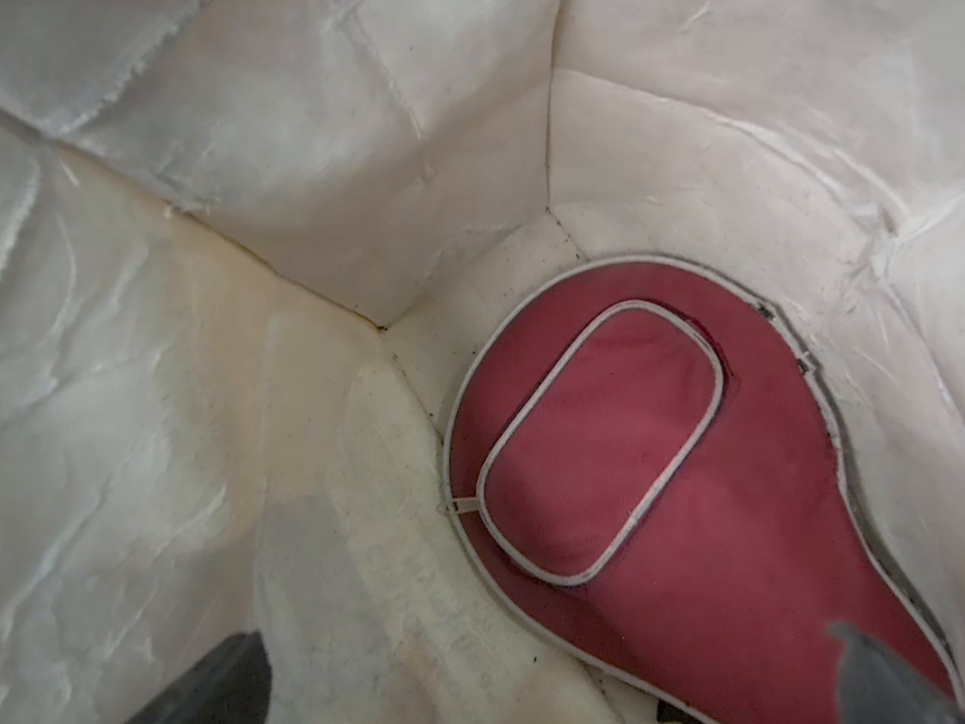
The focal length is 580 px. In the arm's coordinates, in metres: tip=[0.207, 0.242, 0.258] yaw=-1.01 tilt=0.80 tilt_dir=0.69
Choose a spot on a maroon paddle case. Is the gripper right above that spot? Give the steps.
Maroon paddle case: pixel (650, 495)
Going straight down, the gripper lands at: (613, 594)
Offset right in the picture ≈ 0.020 m
Offset up in the picture ≈ 0.044 m
Picture right, in the arm's axes = (cos(yaw), sin(yaw)) = (cos(-1.01), sin(-1.01)) = (0.532, -0.847)
Picture up, in the arm's axes = (-sin(yaw), cos(yaw)) = (0.847, 0.532)
Move = offset right * picture right + offset up * picture up = 0.020 * (0.532, -0.847) + 0.044 * (0.847, 0.532) = (0.048, 0.006) m
New position = tip + move = (0.207, 0.242) + (0.048, 0.006) = (0.255, 0.248) m
Length of the move = sqrt(0.048^2 + 0.006^2) = 0.048 m
Lined up (within 0.02 m)? 0.048 >= 0.02, so no
